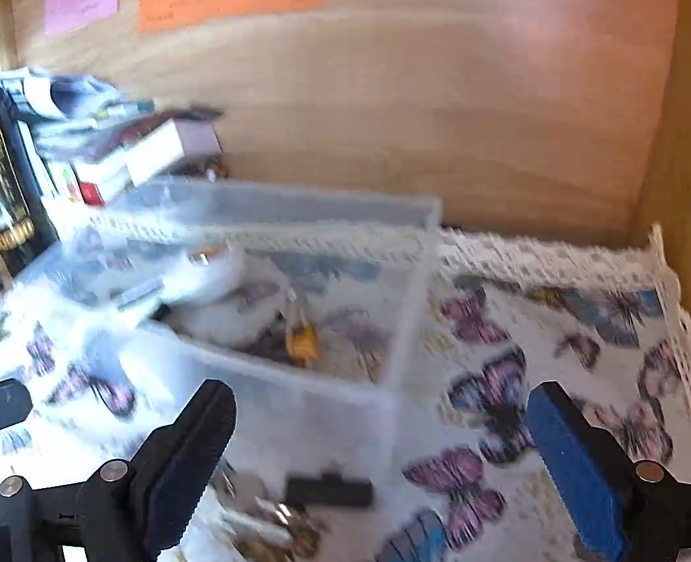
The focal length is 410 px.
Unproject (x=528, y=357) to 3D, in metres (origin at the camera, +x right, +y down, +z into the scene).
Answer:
(0.117, 0.050, 0.240)

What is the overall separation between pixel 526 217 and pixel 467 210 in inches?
2.35

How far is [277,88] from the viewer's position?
357 mm

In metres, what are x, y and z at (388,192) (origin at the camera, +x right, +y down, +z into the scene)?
(0.042, -0.087, 0.396)

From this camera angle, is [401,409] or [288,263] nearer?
[401,409]

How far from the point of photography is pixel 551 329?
0.258 meters

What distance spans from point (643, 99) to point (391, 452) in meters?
0.351

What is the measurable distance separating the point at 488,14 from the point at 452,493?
345 mm

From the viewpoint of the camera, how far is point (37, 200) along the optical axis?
0.328m

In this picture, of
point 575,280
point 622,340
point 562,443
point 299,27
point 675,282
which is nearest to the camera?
point 562,443

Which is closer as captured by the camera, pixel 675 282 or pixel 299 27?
pixel 675 282

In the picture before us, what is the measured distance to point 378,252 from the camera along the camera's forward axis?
0.336m

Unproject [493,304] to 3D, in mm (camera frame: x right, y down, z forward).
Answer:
(108, 17, 284)

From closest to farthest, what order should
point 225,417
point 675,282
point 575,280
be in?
point 225,417, point 675,282, point 575,280

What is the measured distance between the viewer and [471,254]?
1.047 ft

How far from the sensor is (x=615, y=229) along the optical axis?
0.343 m

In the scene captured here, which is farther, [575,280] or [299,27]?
[299,27]

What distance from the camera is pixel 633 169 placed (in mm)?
302

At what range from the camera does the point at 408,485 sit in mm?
185

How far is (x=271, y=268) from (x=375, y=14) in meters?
0.235

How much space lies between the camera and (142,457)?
0.247 feet

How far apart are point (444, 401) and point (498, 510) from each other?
73 millimetres

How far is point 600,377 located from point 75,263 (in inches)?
17.75
